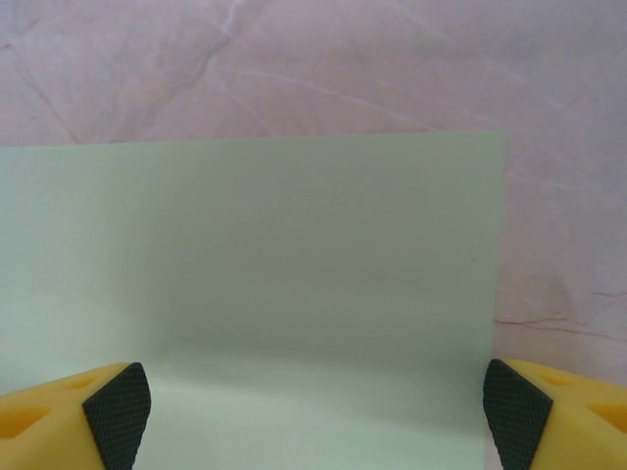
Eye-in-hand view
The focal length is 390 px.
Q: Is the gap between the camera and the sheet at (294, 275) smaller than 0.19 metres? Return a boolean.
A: True
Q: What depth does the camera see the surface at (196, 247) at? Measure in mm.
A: 101 millimetres.
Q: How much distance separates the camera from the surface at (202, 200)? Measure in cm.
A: 9.9 centimetres.
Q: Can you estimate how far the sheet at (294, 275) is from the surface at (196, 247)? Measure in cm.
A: 2.7 centimetres.
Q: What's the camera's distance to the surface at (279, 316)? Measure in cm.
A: 10.0 centimetres.
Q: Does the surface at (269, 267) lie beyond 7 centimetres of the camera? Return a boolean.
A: True
